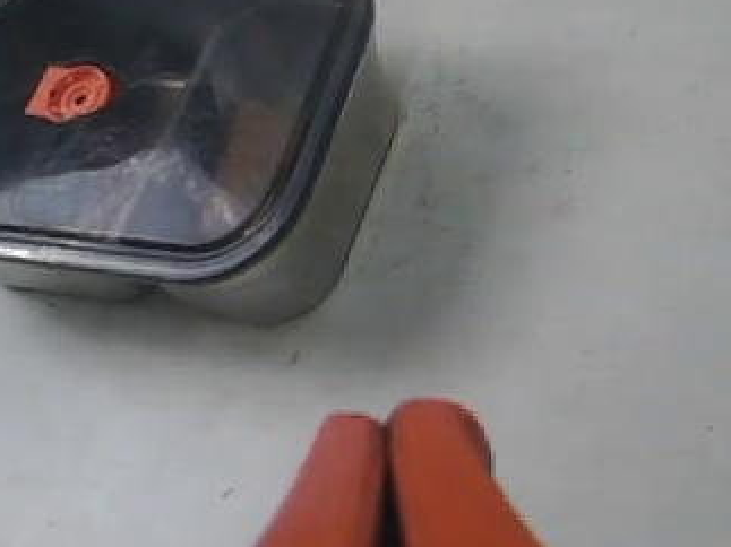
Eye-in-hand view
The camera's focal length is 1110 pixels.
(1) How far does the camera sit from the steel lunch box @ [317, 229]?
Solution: 42.6 centimeters or so.
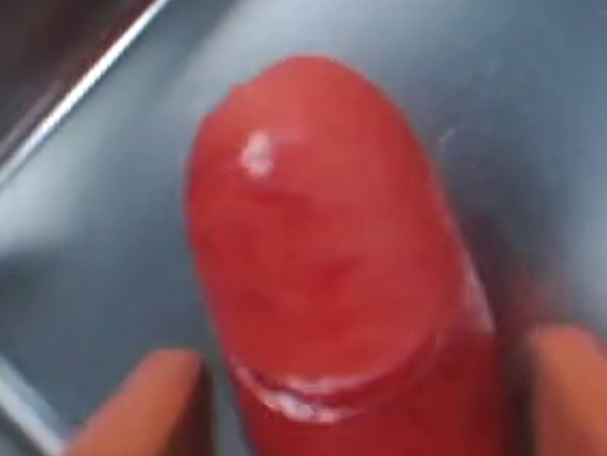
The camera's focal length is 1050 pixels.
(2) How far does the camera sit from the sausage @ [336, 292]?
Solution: 10.0 centimeters or so.
